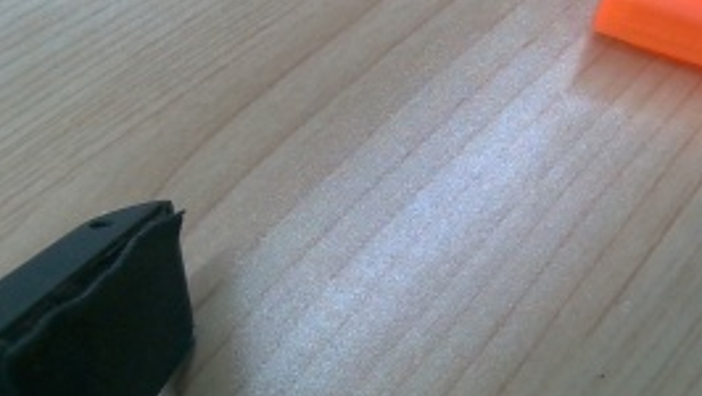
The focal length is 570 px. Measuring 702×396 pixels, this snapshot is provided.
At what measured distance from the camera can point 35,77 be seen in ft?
0.42

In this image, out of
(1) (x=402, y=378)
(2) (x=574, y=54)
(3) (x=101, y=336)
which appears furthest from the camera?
(2) (x=574, y=54)

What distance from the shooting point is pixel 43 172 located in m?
0.12

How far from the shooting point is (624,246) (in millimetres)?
96

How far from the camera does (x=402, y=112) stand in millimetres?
114

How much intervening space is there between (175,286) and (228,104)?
0.05m

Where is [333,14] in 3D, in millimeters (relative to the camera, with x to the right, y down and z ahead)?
(-3, -39, 127)

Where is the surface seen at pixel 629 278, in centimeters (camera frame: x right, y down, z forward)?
(4.8, 1.4, 9.4)

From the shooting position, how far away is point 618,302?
0.09 m

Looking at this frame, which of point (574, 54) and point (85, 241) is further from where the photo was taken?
point (574, 54)

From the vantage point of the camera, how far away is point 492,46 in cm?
11.8

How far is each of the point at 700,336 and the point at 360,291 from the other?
5.8 centimetres

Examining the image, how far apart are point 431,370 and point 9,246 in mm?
79

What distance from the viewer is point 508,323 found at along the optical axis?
0.09 metres

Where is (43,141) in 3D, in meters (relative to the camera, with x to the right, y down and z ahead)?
(-0.059, -0.011, 0.121)

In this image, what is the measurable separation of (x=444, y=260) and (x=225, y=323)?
39 mm

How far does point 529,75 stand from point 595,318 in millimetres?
51

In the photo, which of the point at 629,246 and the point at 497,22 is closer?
the point at 629,246

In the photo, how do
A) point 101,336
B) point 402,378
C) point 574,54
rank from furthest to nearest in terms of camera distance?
point 574,54
point 402,378
point 101,336

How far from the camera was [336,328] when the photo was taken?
0.10 meters

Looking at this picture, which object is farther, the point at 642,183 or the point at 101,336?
the point at 642,183

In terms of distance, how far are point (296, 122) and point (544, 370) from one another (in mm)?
65

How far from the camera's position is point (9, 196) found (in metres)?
0.12
